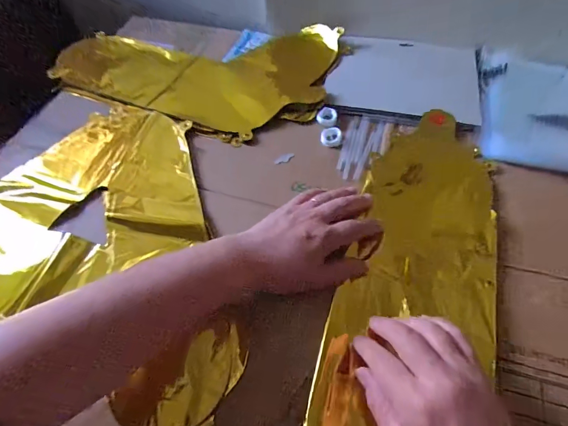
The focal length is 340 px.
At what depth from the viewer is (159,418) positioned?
254mm

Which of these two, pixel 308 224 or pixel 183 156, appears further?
pixel 183 156

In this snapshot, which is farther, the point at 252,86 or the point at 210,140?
the point at 252,86

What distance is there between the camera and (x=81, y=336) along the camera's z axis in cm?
22.6

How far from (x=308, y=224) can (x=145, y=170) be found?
0.225 m

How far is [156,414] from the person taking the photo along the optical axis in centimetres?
25.3

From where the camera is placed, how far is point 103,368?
237mm

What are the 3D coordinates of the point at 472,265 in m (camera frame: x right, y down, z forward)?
(0.181, 0.050, 0.322)

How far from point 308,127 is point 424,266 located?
225 mm

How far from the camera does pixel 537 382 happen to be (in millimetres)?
281

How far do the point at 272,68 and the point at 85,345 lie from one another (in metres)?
0.424

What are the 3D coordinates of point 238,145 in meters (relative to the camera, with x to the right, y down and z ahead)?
(-0.059, -0.086, 0.431)

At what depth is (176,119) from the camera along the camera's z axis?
1.481 feet

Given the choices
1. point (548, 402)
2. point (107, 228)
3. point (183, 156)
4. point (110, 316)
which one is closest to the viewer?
point (110, 316)

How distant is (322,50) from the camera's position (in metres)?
0.510

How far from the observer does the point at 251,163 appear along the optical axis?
0.414 m

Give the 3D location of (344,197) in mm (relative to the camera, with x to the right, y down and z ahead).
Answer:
(65, -17, 358)

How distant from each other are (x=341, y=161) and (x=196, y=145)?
0.184 m

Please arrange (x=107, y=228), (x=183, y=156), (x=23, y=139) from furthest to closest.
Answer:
(x=23, y=139), (x=183, y=156), (x=107, y=228)

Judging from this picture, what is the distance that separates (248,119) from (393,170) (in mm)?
200

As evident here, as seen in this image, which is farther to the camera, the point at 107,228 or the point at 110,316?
the point at 107,228

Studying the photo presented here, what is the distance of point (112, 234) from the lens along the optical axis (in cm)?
36.8

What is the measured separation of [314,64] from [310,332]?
0.386 meters
